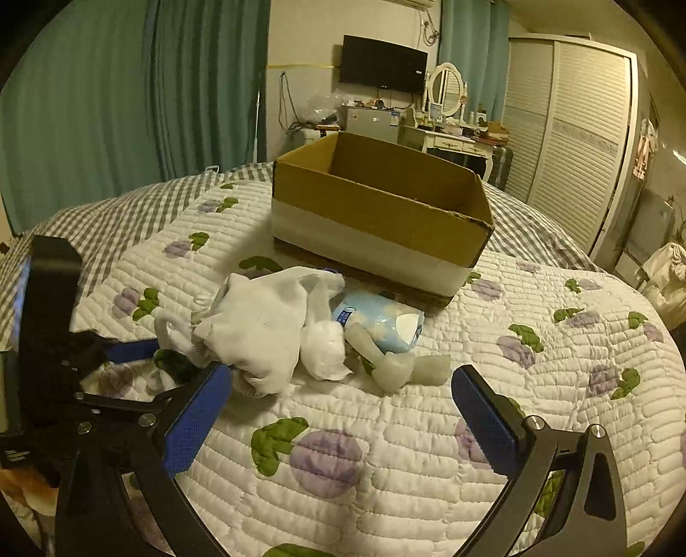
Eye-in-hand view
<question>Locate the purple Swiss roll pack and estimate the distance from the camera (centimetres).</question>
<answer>not found</answer>
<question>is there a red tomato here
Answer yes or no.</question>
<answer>no</answer>
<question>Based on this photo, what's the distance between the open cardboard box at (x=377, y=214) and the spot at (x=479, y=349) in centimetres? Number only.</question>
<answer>15.3</answer>
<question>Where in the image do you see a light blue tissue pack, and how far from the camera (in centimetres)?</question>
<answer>(x=377, y=321), 21.3 cm</answer>
